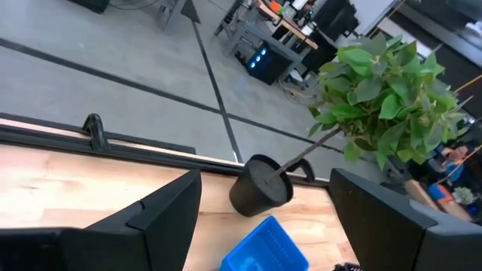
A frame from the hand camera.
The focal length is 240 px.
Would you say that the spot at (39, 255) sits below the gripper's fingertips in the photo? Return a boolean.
True
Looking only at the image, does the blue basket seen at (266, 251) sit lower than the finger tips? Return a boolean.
True
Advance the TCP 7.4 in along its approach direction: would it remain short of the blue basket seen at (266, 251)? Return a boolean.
True
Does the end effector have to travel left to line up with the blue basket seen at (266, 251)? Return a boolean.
False
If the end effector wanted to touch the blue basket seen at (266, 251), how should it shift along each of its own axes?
1.4 in right, 12.5 in down, 10.9 in forward
